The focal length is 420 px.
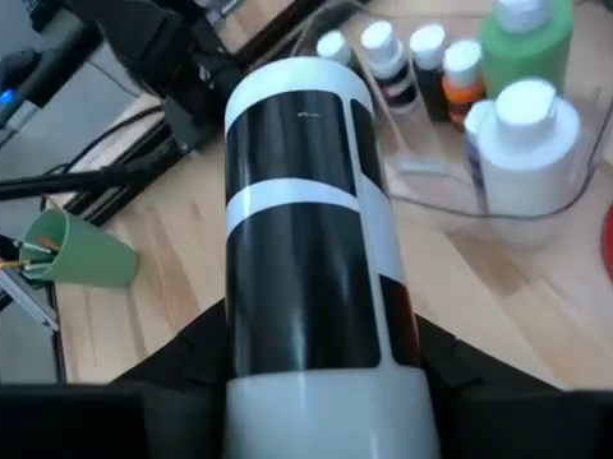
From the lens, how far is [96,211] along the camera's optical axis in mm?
593

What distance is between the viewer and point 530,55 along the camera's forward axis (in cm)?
25.8

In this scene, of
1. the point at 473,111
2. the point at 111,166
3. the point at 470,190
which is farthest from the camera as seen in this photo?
the point at 111,166

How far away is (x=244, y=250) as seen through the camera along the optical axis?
0.232 feet

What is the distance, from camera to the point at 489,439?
5.3 cm

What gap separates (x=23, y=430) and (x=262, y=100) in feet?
0.220

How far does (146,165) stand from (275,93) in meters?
0.528

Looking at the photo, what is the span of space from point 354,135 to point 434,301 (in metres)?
0.315

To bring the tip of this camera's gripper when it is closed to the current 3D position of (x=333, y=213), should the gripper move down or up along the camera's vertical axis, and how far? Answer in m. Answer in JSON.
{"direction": "up", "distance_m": 0.022}

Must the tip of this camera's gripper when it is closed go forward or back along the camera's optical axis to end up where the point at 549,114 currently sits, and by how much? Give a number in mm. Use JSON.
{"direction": "forward", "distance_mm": 107}

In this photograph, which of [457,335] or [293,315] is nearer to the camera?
[293,315]

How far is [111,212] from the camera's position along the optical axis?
59.4 centimetres

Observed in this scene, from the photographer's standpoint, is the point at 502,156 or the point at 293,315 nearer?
the point at 293,315

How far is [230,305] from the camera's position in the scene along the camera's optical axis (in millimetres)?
71

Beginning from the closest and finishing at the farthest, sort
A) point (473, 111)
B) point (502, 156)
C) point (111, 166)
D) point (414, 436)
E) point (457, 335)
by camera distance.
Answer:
1. point (414, 436)
2. point (502, 156)
3. point (473, 111)
4. point (457, 335)
5. point (111, 166)

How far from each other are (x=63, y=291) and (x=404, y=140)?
1.719 ft

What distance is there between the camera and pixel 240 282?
6.9cm

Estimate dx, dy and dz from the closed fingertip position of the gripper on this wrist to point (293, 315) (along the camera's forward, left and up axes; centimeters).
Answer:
(-4.9, 0.2, 0.6)

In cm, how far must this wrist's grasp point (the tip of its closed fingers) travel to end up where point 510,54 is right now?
23.2

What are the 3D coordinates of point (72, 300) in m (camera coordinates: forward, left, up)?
(0.575, 0.343, -0.104)

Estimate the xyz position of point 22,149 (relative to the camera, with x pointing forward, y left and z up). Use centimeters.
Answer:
(242.8, 178.1, 50.2)

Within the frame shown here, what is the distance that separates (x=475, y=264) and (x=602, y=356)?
0.104 m

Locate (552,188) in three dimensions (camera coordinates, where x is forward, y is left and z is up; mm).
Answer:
(250, -140, 24)

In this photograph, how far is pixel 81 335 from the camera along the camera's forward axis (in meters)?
0.542

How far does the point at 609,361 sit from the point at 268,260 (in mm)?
335

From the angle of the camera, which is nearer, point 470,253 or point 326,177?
point 326,177

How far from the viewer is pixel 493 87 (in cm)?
29.7
